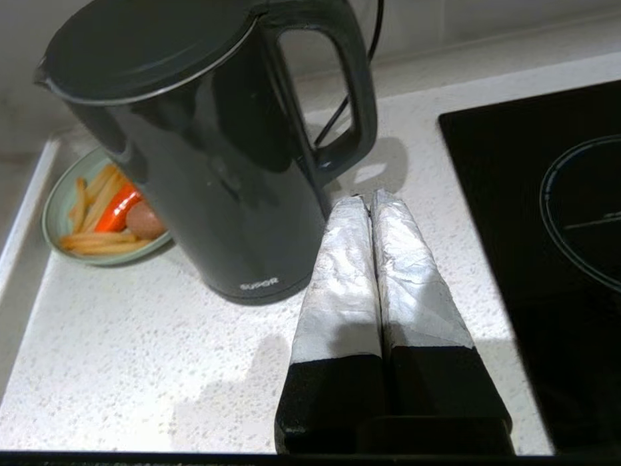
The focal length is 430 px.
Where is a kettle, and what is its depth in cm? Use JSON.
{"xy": [164, 68], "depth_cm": 22.2}
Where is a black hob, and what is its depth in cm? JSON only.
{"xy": [605, 168], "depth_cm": 42.8}
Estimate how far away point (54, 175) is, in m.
0.516
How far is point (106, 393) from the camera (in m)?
0.379
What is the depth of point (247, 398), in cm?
35.8
